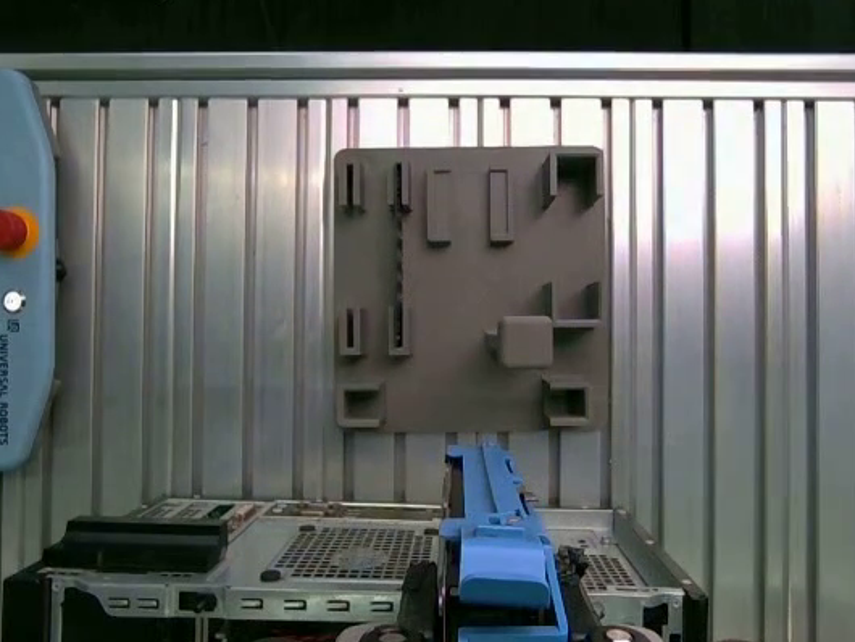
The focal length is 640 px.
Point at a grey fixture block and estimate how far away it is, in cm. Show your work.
Position in the image: (471, 255)
Endpoints: (471, 149), (471, 429)
Apparent size = 429 - 149 = 280 px
True size ~ 21.2 cm
Distance = focal length * true size / apparent size = 640 * 21.2 / 280 = 48.5 cm
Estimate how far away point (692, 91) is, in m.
0.491
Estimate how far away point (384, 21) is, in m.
1.290
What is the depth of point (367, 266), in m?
0.482
